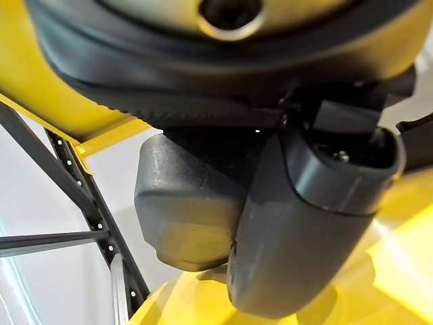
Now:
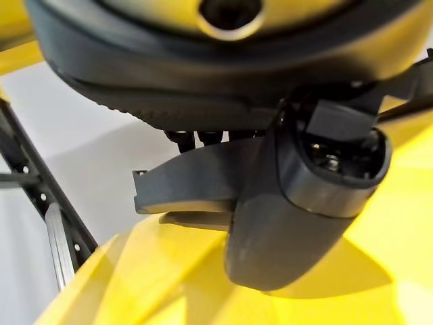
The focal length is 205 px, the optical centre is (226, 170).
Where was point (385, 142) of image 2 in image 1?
on the gripper
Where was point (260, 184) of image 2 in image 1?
on the gripper
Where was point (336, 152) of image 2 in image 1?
on the gripper
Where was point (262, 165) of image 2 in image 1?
on the gripper
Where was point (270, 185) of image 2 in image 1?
on the gripper
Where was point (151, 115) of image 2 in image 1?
on the gripper
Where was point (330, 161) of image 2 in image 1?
on the gripper
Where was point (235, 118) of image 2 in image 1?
on the gripper
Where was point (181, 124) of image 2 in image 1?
on the gripper
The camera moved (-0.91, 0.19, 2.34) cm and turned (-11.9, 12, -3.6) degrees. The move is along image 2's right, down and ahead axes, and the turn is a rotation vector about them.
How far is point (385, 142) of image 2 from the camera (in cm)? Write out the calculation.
Match in image 1: it moves with the camera, so can't triangulate
Depth ≈ 6.1 cm
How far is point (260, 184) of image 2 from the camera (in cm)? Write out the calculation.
Match in image 1: it moves with the camera, so can't triangulate
Depth ≈ 7.1 cm
